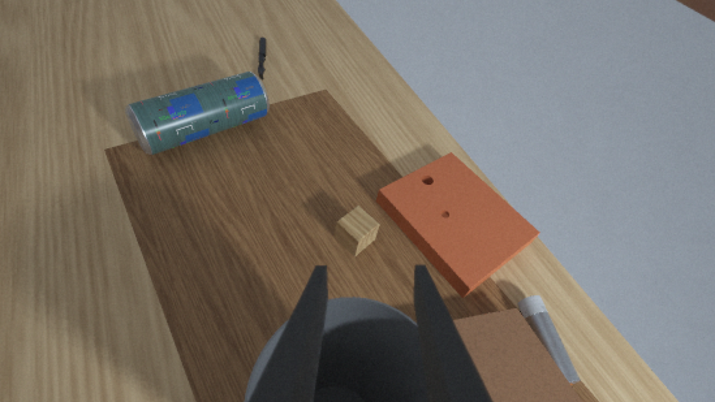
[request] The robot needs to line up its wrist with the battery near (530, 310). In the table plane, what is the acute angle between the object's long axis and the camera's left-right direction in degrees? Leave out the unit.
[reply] 80
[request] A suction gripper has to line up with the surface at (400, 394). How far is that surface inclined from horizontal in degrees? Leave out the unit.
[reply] 81
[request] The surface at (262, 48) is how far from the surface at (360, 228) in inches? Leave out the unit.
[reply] 12.8
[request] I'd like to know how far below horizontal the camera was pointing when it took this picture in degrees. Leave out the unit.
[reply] 52
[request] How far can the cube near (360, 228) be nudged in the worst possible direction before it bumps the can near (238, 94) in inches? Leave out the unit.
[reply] 6.4
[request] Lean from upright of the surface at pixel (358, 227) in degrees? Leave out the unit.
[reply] 90
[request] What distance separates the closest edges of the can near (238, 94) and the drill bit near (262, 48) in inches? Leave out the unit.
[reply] 1.8
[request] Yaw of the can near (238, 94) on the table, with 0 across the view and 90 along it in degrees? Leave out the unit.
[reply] 37
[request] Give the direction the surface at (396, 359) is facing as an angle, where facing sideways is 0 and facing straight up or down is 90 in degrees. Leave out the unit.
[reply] 6
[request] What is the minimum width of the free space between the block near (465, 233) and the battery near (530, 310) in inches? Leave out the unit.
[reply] 1.3
